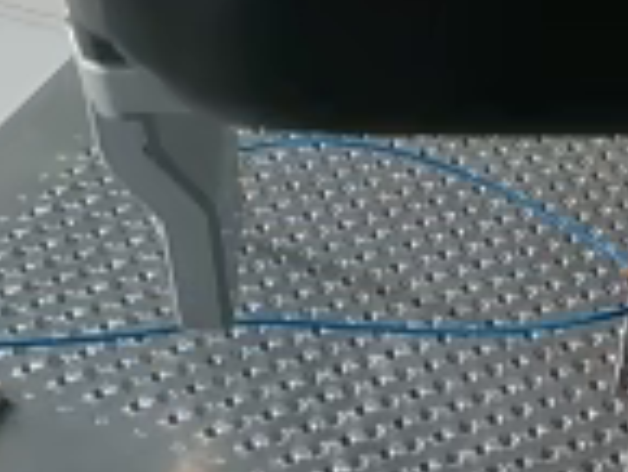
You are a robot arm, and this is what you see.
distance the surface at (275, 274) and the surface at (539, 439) 16.9 cm
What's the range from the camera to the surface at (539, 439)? 61.7 cm
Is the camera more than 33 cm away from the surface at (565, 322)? Yes
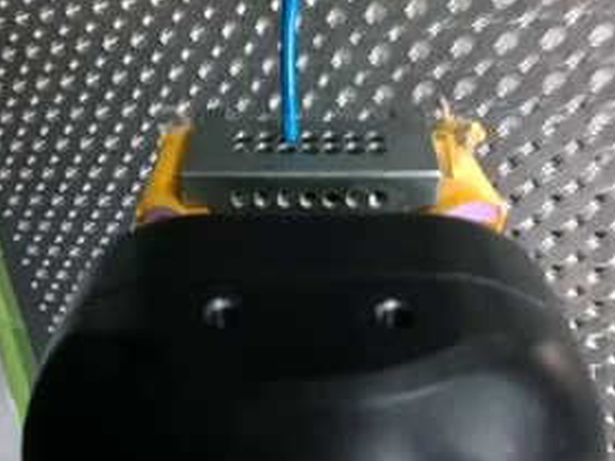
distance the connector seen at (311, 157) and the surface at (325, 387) 6.1 cm
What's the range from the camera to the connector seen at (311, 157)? 12.3 cm
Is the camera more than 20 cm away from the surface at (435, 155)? No
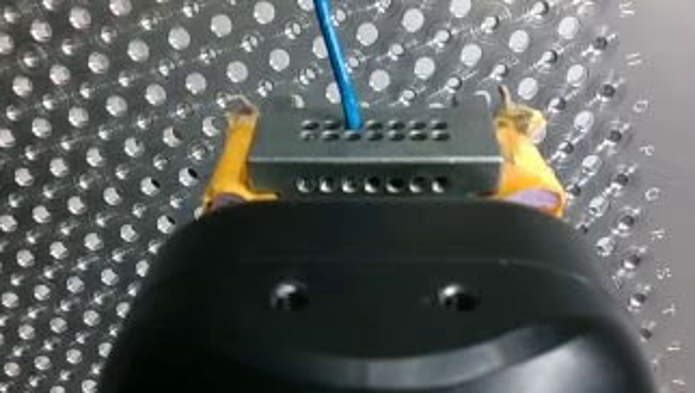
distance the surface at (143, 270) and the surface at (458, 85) 18.2 cm
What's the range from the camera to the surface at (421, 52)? 27.8 cm
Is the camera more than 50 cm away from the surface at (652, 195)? No
